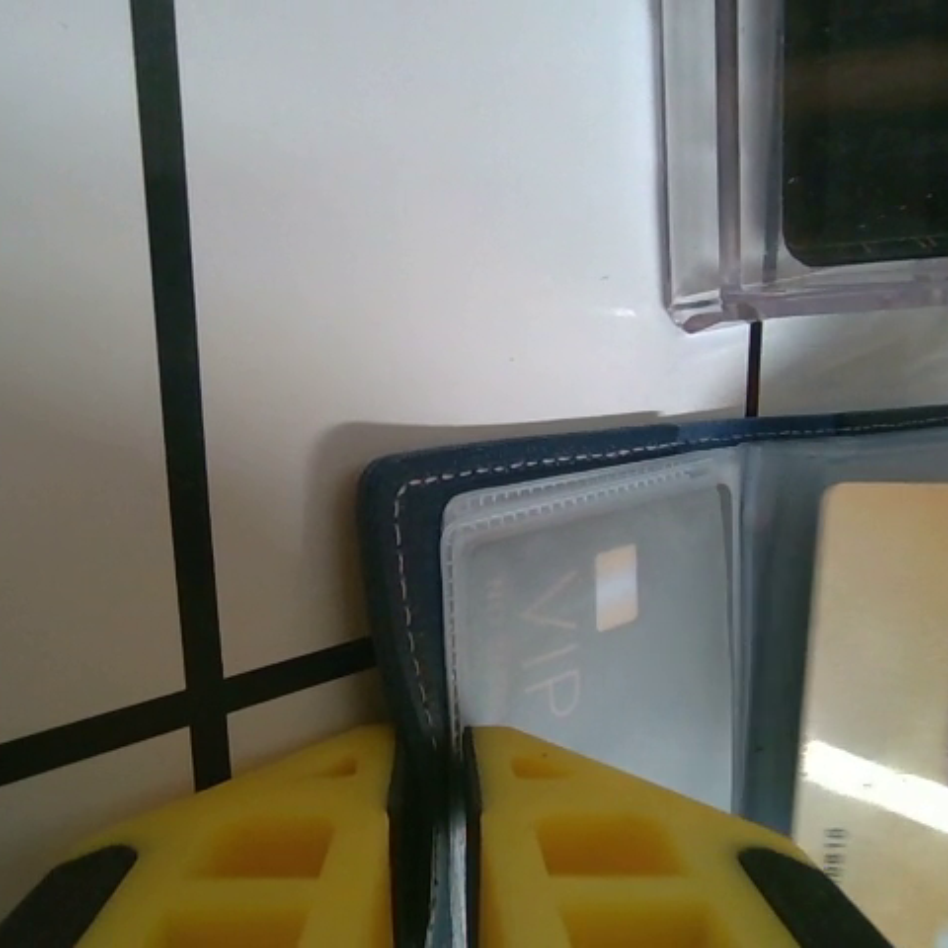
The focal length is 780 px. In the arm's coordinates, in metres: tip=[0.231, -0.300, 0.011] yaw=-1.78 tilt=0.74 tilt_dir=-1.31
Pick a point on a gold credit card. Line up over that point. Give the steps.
Gold credit card: pixel (931, 725)
Going straight down, the gripper lands at: (436, 763)
Offset right in the image ≈ 0.078 m
Offset up in the image ≈ -0.009 m, ignoring height (the point only appears above the landing spot because of the viewpoint)
Image right, in the arm's axes = (cos(yaw), sin(yaw)) = (cos(-1.78), sin(-1.78)) = (-0.208, -0.978)
Image up, in the arm's axes = (-sin(yaw), cos(yaw)) = (0.978, -0.208)
Move = offset right × image right + offset up × image up = 0.078 × (-0.208, -0.978) + (-0.009) × (0.978, -0.208) = (-0.025, -0.074) m
New position = tip + move = (0.231, -0.300) + (-0.025, -0.074) = (0.206, -0.374) m
Distance to move = √((-0.025)² + (-0.074)²) = 0.078 m
Lined up to begin with (within 0.02 m)? 0.078 ≥ 0.02, so no
